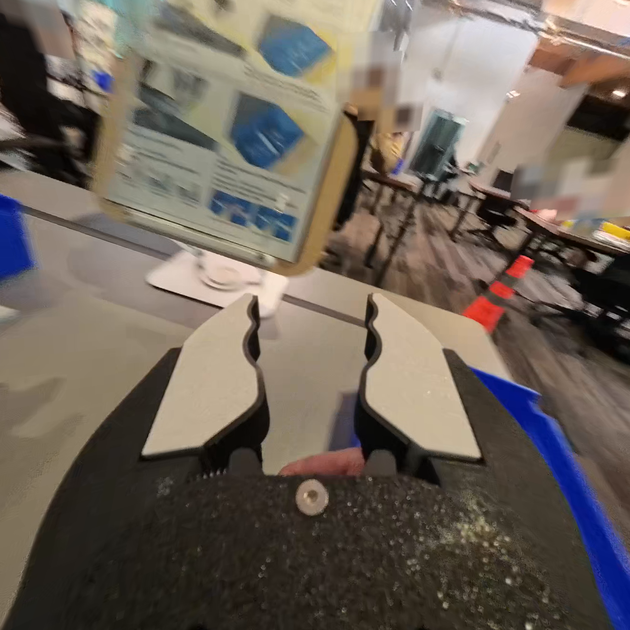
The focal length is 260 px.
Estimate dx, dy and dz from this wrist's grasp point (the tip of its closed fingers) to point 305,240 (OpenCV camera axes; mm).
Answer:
(-13, -96, 234)

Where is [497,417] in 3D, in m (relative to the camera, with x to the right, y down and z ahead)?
(0.047, 0.026, 0.068)

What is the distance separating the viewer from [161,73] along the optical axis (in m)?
0.353

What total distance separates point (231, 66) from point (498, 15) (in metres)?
5.869

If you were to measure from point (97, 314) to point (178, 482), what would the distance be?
1.442ft

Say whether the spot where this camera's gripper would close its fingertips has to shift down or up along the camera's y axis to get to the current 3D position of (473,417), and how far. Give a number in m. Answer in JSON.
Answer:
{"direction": "down", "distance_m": 0.036}

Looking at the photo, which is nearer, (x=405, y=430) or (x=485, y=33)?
(x=405, y=430)

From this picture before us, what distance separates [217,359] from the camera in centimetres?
8.6

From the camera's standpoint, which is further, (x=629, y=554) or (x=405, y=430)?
(x=629, y=554)

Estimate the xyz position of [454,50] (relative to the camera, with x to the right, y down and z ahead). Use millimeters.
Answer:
(2451, -4640, 4640)

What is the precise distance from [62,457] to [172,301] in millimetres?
251

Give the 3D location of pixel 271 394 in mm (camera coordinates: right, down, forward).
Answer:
(-58, 107, 354)

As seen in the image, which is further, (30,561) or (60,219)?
(60,219)

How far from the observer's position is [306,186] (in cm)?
36.8

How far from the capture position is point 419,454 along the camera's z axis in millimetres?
61

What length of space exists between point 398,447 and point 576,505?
315 mm

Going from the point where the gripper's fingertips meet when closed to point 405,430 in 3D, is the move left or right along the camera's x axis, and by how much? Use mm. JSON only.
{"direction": "right", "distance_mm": 23}

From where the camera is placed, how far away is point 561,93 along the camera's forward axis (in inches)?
187.69

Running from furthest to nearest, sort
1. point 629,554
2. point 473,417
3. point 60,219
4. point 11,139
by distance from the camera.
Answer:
1. point 629,554
2. point 11,139
3. point 60,219
4. point 473,417

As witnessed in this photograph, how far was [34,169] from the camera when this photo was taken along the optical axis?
1.077 metres

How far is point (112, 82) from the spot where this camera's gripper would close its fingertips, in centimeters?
46.2

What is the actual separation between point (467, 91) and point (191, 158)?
21.837 feet

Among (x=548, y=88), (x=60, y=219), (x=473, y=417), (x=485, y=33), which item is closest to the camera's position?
(x=473, y=417)

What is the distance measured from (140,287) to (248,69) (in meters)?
0.364

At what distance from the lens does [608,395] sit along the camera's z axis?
182.9cm

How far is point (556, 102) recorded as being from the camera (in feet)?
15.862

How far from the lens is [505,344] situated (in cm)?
201.3
